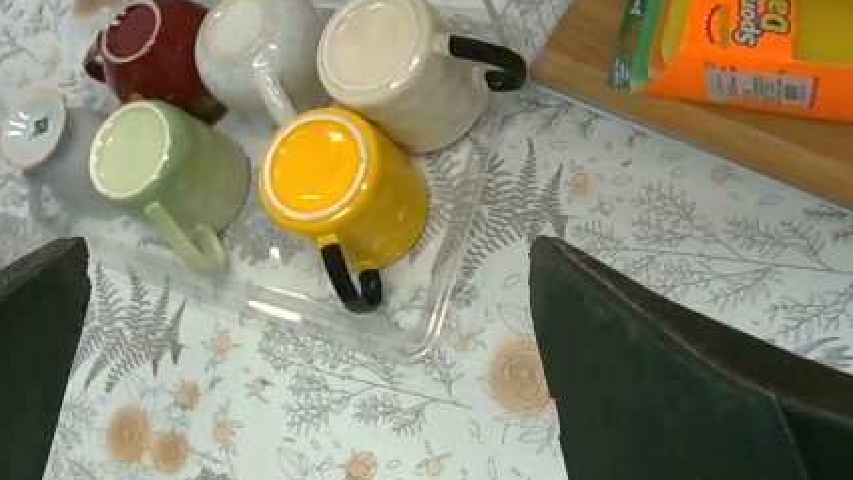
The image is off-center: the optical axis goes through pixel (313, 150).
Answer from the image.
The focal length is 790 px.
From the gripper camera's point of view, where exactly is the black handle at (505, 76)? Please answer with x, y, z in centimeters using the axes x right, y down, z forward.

(12.1, -4.7, 49.5)

